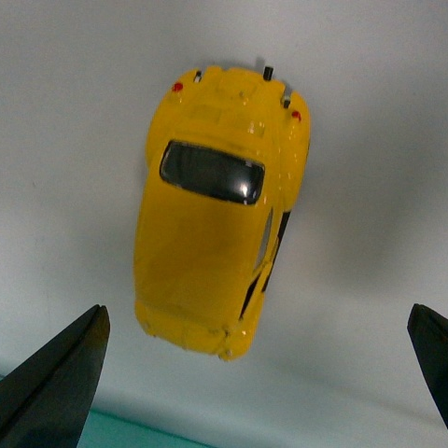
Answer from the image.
What lateral correction lines the TCP up with the beetle toy? Round it. Write numbers in words.
Left by one centimetre.
